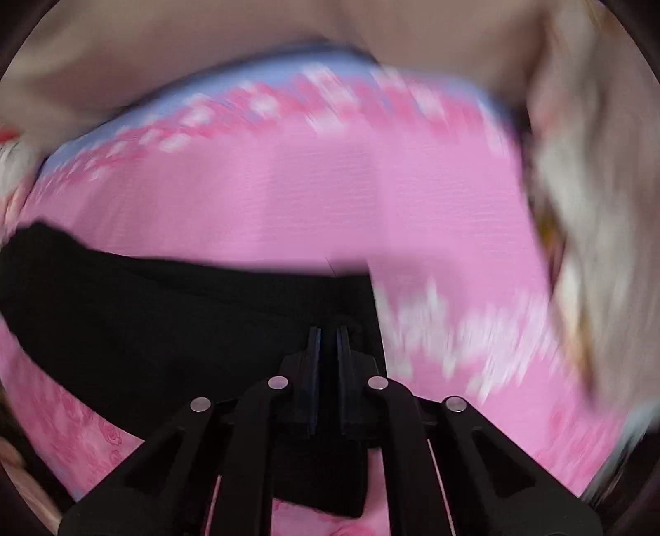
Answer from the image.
the spot at pixel [335, 198] depth from viewpoint: 16.0 cm
less depth (the bedspread seen at [330, 198] vs the spot at pixel [221, 337]): the spot at pixel [221, 337]
distance camera to the pants seen at [164, 313]: 14.6 cm
nearer to lens (the spot at pixel [255, 356] / the spot at pixel [172, 94]): the spot at pixel [255, 356]
the spot at pixel [440, 215] rearward offset from the spot at pixel [503, 356]: 3.6 cm
the spot at pixel [321, 461] depth from viewpoint: 9.9 cm
the bedspread seen at [330, 198] ↔ the pants seen at [164, 313] distance: 13.8 cm
